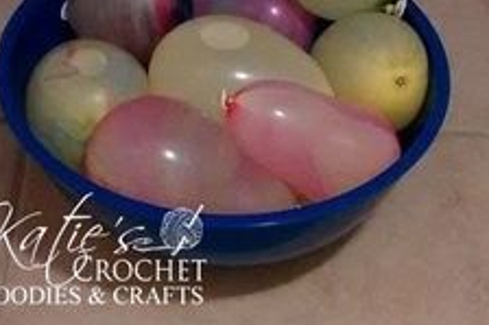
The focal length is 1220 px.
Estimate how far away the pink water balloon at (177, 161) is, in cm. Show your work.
Endpoints: (87, 143), (294, 202)
Real size ≈ 9.3 cm
Size in pixels = √((294 − 87)² + (202 − 143)²) = 215 px
Distance from the camera = focal length × real size ÷ size in pixels = 1220 × 9.3 ÷ 215 = 52.8 cm
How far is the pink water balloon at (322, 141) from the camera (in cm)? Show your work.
Endpoints: (225, 99), (382, 173)
Real size ≈ 7.6 cm
Size in pixels = √((382 − 225)² + (173 − 99)²) = 174 px
Distance from the camera = focal length × real size ÷ size in pixels = 1220 × 7.6 ÷ 174 = 53.3 cm
